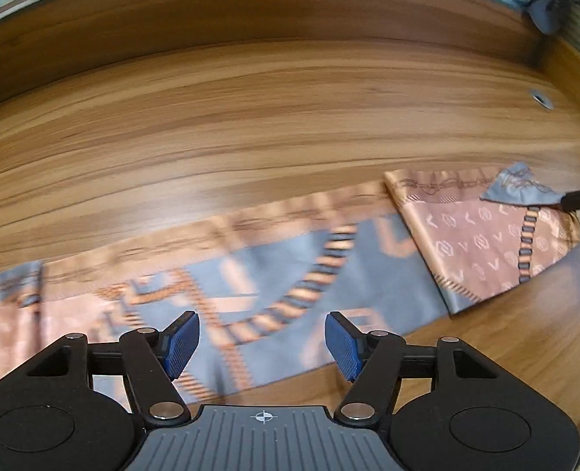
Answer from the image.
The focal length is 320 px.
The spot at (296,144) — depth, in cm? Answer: 31.9cm
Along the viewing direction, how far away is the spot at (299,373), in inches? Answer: 7.2in
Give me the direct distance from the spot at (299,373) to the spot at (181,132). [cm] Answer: 26.2cm
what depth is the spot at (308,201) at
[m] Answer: 0.277m
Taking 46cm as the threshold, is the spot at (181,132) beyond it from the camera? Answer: Nope
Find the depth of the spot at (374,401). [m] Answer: 0.063m
